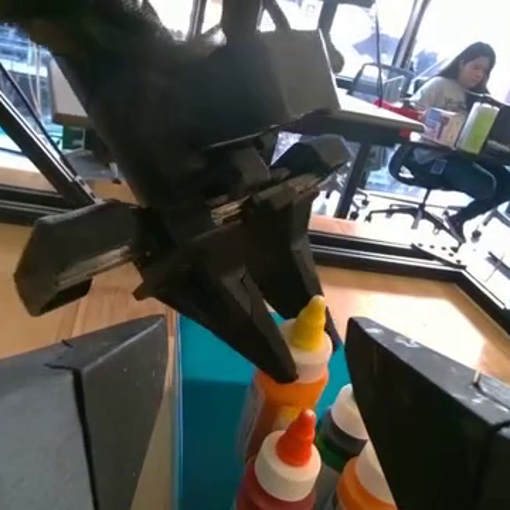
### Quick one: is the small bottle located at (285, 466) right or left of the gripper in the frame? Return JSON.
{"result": "right"}

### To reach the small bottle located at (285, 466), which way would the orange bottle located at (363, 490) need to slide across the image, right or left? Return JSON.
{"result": "left"}

